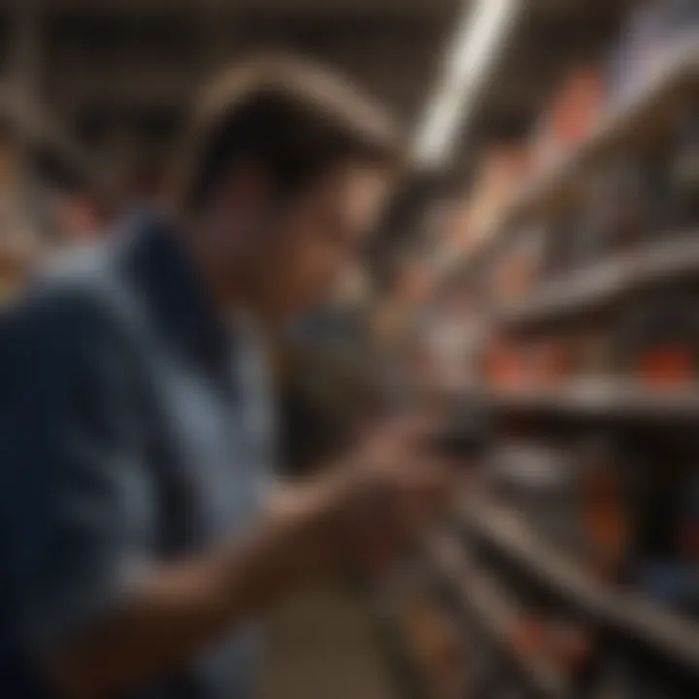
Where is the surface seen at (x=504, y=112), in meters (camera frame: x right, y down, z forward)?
(0.95, -1.45, 8.85)

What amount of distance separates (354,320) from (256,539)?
800 centimetres

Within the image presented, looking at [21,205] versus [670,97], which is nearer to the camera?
[670,97]

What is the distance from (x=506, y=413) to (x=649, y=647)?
6.23 feet

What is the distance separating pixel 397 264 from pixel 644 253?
7240 millimetres

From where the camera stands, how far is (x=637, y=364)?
357cm

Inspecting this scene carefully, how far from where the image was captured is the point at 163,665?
5.39 feet

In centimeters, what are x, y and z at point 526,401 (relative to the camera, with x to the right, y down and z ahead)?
(57, 17, 463)

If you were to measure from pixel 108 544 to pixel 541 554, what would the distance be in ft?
9.88

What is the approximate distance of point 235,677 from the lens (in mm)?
1878

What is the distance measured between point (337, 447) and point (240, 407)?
8748 millimetres

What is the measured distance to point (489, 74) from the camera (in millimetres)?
5438

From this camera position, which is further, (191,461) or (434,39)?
(434,39)

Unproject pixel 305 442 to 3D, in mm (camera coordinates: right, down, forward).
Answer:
(-343, 719, 11250)

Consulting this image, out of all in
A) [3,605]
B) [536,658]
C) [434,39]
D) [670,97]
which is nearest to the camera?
[3,605]

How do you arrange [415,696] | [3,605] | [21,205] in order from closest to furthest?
1. [3,605]
2. [21,205]
3. [415,696]

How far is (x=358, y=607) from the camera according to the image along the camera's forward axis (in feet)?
29.1

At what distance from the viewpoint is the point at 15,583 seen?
156 centimetres

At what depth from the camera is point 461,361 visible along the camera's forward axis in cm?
603

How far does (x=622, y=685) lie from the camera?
3.46 metres

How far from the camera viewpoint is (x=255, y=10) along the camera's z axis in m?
8.11

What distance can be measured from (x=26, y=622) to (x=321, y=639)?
6151mm

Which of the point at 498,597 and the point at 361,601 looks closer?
the point at 498,597
